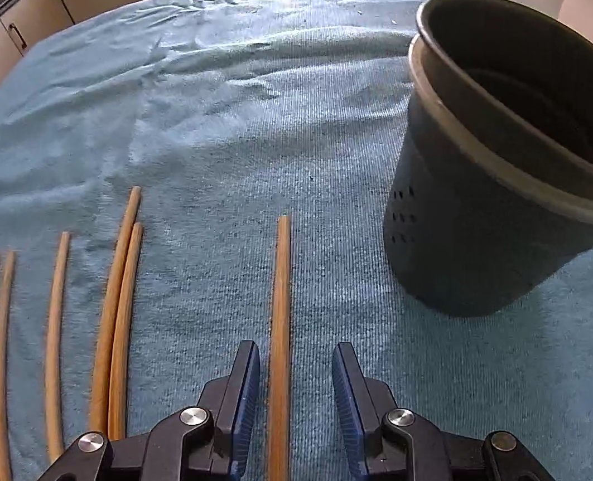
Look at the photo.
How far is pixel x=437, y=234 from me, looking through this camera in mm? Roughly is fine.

98 millimeters

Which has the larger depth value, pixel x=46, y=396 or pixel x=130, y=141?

pixel x=130, y=141

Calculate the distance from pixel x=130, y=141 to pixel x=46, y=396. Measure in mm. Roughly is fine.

158 millimeters

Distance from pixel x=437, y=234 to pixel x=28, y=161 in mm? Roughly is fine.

283 millimeters

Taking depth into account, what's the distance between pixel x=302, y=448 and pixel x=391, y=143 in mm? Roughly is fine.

155 millimeters

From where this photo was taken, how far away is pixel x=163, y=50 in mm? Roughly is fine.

249 millimeters

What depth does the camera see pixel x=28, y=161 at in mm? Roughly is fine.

205 millimeters

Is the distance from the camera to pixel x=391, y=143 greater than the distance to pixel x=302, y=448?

yep

